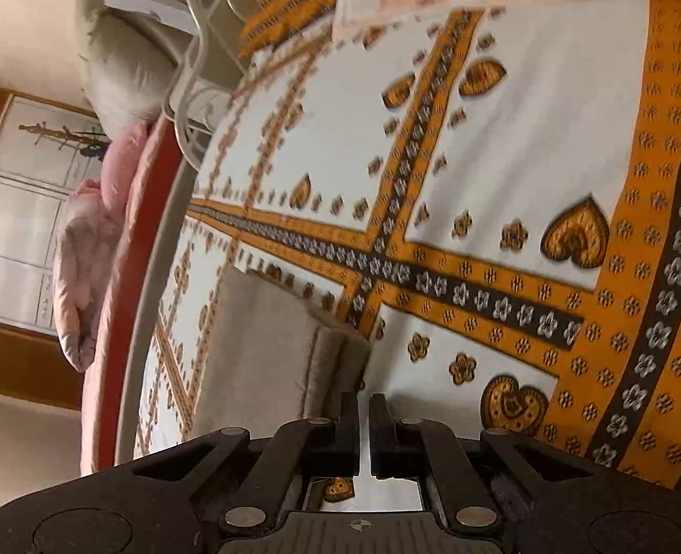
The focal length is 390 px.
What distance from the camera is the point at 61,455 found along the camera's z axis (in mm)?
3032

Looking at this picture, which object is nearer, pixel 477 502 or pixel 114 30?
pixel 477 502

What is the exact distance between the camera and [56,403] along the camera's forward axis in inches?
142.69

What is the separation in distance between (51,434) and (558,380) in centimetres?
486.5

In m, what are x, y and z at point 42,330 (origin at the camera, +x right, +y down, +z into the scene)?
(-3.089, 0.470, 3.178)

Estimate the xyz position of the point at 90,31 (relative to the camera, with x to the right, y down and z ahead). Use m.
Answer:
(-0.790, -0.786, 0.864)

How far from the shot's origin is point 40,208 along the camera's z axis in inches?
115.99

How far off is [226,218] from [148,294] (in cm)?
83.7

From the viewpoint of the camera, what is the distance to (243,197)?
38.4 cm

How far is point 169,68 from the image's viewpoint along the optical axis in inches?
41.09

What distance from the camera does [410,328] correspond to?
0.169m

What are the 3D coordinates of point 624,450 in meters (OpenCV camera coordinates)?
(0.085, 0.050, 0.086)

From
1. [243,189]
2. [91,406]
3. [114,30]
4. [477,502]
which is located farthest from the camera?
[91,406]

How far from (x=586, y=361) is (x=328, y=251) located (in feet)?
0.531

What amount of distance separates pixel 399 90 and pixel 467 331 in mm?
158

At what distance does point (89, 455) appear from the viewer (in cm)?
125.2

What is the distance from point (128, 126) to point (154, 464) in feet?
4.803

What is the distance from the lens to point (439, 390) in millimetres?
149

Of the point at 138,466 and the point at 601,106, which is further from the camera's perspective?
the point at 601,106

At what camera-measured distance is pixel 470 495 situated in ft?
0.192

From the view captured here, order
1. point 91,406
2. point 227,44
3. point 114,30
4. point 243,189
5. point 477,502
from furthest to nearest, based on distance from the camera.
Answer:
point 91,406 > point 114,30 > point 227,44 > point 243,189 > point 477,502

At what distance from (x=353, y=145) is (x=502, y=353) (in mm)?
167

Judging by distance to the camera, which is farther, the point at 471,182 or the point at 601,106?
the point at 471,182
